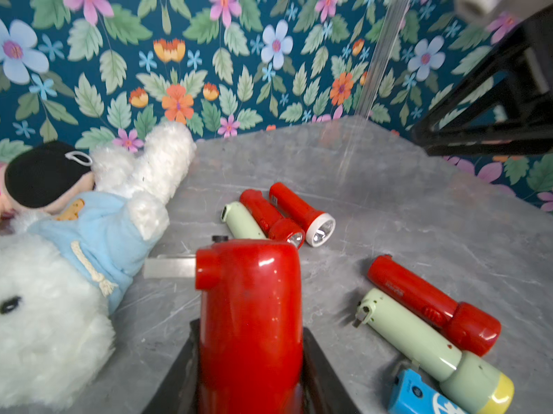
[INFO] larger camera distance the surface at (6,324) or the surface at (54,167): surface at (54,167)
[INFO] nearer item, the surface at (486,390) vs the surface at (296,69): surface at (486,390)
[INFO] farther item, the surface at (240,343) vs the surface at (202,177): surface at (202,177)
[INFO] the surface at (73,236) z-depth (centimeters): 19.5
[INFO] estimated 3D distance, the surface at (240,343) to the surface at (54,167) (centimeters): 36.8
